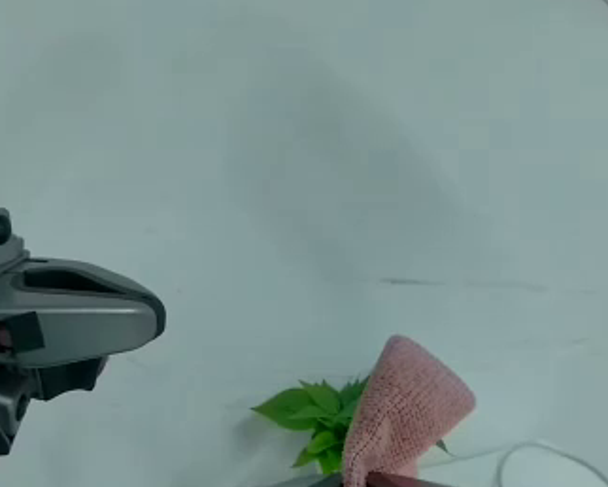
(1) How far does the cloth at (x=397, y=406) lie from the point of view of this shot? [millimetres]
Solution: approximately 94 mm
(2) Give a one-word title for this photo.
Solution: Robotics
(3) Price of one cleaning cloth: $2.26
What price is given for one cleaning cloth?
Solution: $2.26 per cloth
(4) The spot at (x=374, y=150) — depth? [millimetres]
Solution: approximately 412 mm
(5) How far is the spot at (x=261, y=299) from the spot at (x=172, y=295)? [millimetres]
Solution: approximately 116 mm
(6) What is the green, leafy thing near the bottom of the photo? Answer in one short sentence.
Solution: It is a plant with green leaves, possibly artificial.
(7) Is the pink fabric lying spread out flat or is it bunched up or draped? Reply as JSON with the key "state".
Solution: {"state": "bunched up or draped"}
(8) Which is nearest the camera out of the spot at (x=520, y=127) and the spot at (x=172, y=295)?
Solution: the spot at (x=172, y=295)
